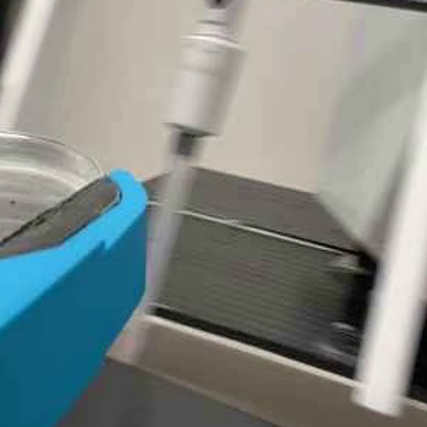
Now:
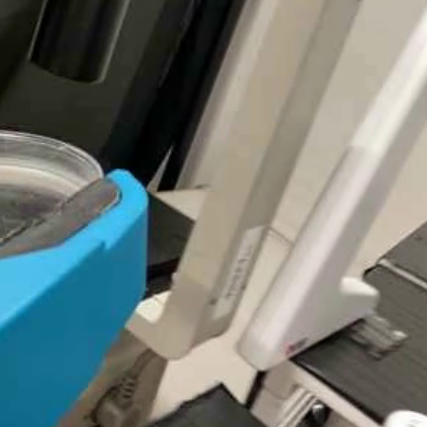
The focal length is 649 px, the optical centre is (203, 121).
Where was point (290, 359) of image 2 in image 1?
out of view
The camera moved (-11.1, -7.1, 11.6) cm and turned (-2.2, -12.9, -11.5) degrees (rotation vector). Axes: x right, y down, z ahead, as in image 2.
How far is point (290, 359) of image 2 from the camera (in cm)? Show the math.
In image 1: out of view, so can't triangulate
Depth by eye ≈ 36.3 cm
